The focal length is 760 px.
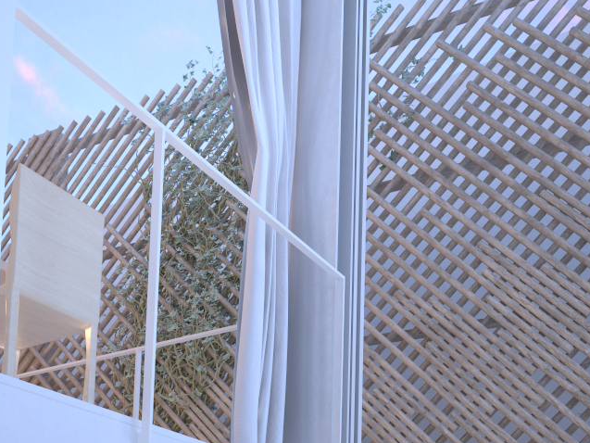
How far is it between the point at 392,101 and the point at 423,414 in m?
1.59

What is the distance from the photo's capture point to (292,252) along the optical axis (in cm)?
204

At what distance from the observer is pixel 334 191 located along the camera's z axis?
2044 mm

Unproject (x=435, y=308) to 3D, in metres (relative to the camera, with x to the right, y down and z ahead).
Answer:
(0.66, 0.39, 3.76)

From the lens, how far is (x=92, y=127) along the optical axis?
5.34 m

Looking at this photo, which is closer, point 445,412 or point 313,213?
point 313,213

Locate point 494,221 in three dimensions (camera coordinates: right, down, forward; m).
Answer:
(0.90, 0.02, 3.83)

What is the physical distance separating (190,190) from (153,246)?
10.6 ft

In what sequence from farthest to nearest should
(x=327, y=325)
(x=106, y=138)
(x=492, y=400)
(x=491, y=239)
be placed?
(x=106, y=138) > (x=491, y=239) > (x=492, y=400) > (x=327, y=325)

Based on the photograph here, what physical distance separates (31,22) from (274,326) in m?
0.85

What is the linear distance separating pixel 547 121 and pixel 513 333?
2.10 meters

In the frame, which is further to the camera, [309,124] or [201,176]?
[201,176]

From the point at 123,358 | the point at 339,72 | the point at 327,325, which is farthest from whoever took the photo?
the point at 123,358

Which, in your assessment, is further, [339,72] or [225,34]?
[225,34]

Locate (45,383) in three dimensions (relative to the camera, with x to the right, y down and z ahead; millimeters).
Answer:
(-1510, 896, 4602)

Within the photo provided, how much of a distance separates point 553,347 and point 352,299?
1762 millimetres

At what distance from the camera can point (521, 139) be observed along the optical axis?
3.95 meters

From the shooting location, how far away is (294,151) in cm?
214

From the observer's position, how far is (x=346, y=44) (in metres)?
2.32

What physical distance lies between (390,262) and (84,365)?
2.15 meters

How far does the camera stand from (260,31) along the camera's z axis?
83.8 inches

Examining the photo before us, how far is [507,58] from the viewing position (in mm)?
4164

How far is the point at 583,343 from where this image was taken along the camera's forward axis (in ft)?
11.1
